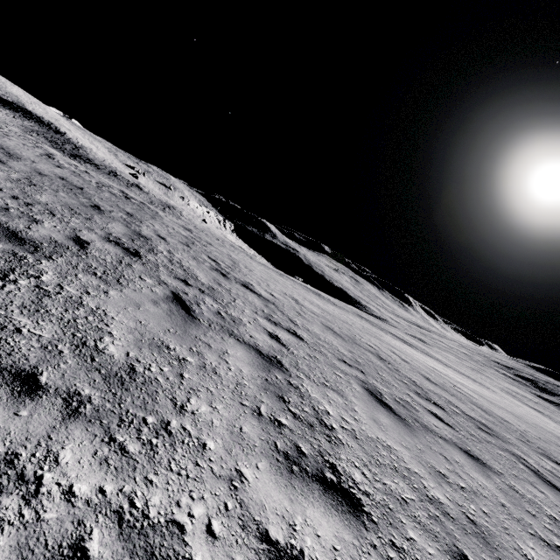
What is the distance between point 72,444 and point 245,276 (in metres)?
8.69

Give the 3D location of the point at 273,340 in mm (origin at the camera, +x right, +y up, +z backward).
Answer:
(-129, -1195, -5500)

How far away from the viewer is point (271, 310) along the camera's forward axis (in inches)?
304

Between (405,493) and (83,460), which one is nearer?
(83,460)

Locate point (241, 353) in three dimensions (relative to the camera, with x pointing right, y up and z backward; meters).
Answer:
(-0.58, -1.12, -4.28)

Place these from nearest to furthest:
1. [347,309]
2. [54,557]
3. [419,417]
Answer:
[54,557]
[419,417]
[347,309]

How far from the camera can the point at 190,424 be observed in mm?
2463

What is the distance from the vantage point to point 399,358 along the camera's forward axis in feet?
36.7

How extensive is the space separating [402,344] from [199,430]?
45.3m

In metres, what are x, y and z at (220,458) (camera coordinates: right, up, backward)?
(-0.49, -1.46, -2.29)

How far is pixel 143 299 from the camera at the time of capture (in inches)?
169

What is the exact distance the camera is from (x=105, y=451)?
1865 mm

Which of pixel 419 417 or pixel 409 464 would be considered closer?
pixel 409 464

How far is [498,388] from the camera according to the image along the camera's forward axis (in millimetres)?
51969

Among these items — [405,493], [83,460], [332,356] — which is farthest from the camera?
[332,356]

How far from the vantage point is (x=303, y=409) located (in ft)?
12.0

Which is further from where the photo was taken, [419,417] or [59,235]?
[419,417]

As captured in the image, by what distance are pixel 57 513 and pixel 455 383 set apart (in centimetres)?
1481

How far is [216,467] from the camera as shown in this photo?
2.19m

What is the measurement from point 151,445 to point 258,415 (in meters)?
1.24

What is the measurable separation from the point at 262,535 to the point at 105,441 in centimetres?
124

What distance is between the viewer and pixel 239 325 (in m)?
5.35

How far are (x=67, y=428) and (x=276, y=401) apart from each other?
220 cm
